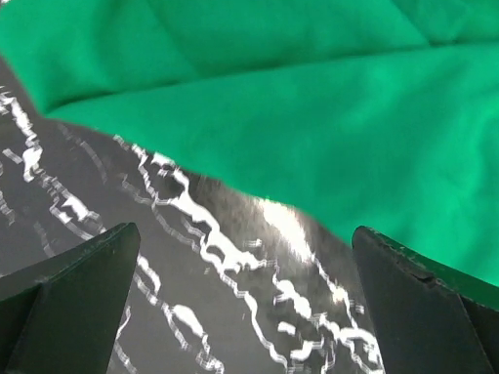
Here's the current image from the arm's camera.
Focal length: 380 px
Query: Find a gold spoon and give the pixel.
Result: not in view
Query: Sideways, where's the green hem at [327, 92] compared to the fingertips? (Unit: meters)
Result: right 0.034 m
